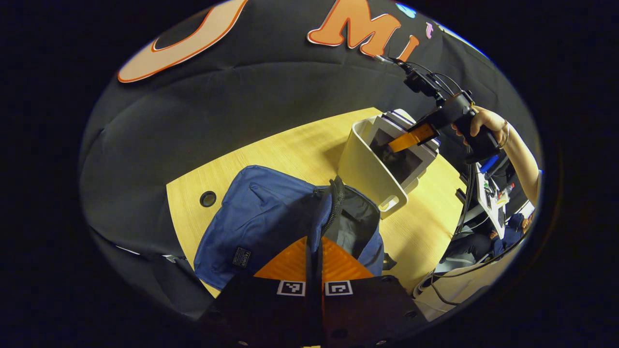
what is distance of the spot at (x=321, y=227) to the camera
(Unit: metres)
Roughly 0.139 metres.
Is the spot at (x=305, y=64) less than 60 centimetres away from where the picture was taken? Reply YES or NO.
YES
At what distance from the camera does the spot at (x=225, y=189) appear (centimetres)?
About 42.1 centimetres from the camera.
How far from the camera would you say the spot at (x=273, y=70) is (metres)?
Roughly 0.297 metres.
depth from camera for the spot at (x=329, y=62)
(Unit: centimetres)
Maybe 34.8 centimetres.
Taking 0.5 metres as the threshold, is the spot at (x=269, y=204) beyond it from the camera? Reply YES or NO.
NO
